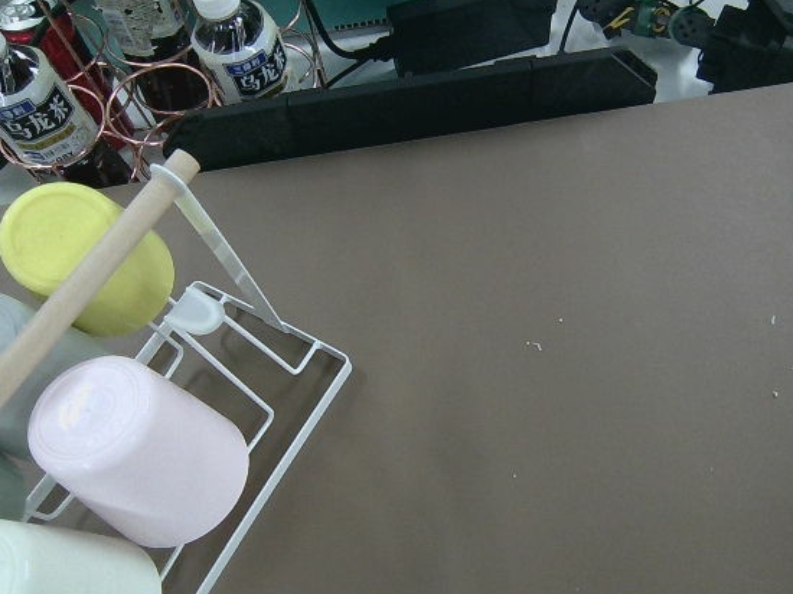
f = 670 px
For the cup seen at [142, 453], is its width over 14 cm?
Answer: No
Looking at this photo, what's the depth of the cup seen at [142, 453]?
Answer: About 11 in
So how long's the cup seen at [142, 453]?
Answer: About 4 in
